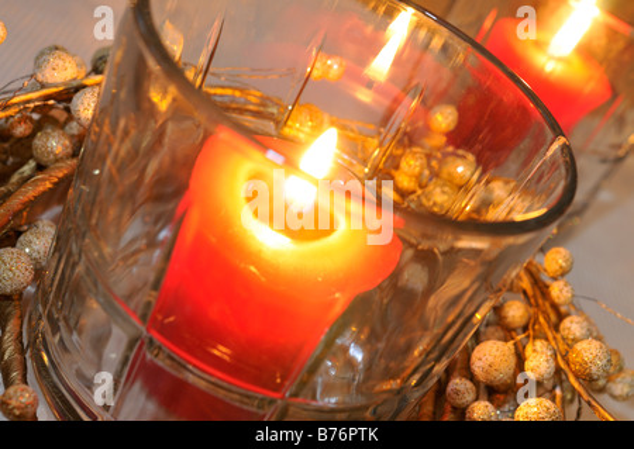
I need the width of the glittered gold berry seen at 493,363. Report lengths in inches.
I'd put it at 0.5 in.
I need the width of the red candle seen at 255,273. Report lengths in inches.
I'd put it at 1.9 in.
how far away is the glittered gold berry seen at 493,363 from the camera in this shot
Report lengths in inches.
Somewhere near 11.9 in.
